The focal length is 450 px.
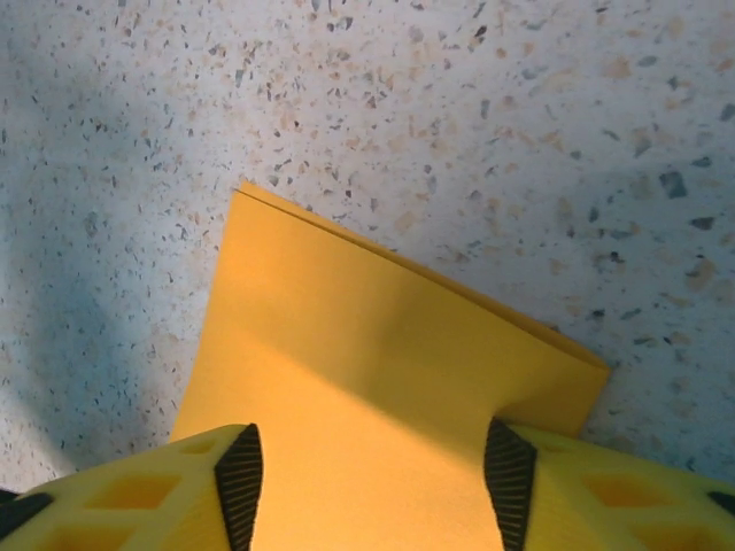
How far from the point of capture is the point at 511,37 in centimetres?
8.4

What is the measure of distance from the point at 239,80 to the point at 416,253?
6.6cm

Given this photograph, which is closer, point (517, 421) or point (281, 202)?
point (517, 421)

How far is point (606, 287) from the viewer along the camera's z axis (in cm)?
8.1

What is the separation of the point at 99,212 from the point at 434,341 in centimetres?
12.4

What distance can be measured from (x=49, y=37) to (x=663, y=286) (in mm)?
197

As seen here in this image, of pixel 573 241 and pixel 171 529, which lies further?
pixel 573 241

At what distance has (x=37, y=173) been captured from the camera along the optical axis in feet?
0.55

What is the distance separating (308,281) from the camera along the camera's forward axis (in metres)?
0.11

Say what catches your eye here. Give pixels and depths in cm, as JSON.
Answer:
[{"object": "flat paper", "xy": [368, 332], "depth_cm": 10.4}, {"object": "table", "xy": [459, 115], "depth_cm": 9.0}]

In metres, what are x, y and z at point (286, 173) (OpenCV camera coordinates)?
(-0.021, -0.026, 0.112)

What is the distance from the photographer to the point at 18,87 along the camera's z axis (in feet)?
0.54

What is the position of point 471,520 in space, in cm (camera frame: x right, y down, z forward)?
(2.3, 5.3, 9.8)

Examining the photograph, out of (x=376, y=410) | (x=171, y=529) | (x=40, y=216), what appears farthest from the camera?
(x=40, y=216)

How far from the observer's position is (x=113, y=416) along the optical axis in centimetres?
16.1

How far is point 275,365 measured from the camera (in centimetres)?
12.0

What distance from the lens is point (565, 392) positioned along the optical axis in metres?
0.09

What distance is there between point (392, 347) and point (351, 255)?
0.02 metres
